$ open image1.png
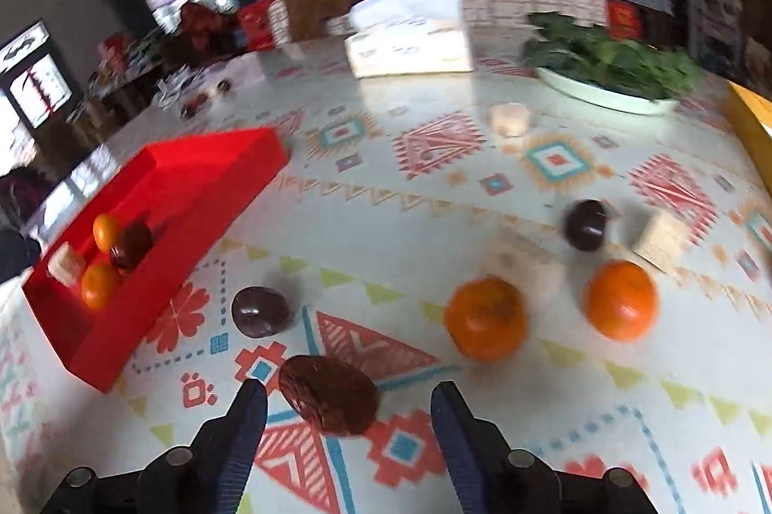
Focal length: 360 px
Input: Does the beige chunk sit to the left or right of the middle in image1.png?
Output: right
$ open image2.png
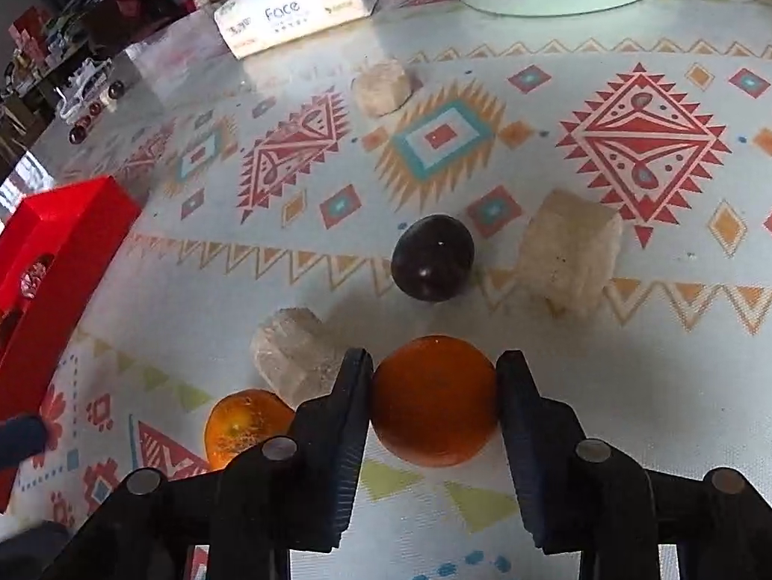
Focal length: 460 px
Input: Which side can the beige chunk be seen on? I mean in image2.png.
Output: right
